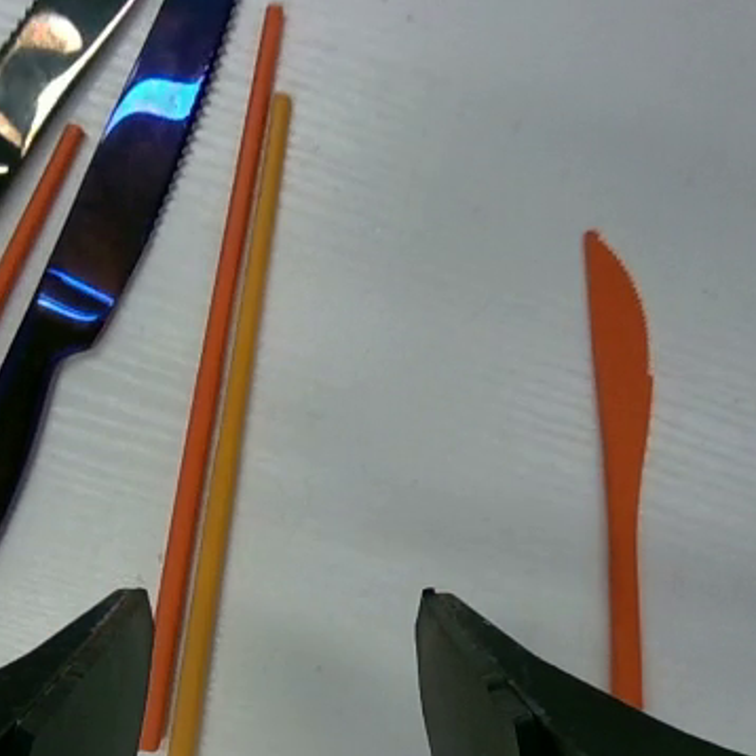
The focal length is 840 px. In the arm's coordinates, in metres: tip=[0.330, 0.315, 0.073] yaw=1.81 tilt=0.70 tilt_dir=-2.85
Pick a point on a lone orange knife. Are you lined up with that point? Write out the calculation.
Lone orange knife: at (619, 455)
Where the gripper would land, going straight down: (294, 532)
Error right in the image ≈ 0.081 m
Error up in the image ≈ 0.020 m
Image right, in the arm's axes = (cos(yaw), sin(yaw)) = (cos(1.81), sin(1.81)) = (-0.237, 0.972)
Image up, in the arm's axes = (-sin(yaw), cos(yaw)) = (-0.972, -0.237)
Move = error right × image right + error up × image up = 0.081 × (-0.237, 0.972) + 0.020 × (-0.972, -0.237) = (-0.039, 0.074) m
Goal = tip + move = (0.330, 0.315) + (-0.039, 0.074) = (0.291, 0.389) m
Distance to move = √((-0.039)² + 0.074²) = 0.084 m
Lined up (within 0.02 m)? 0.084 ≥ 0.02, so no
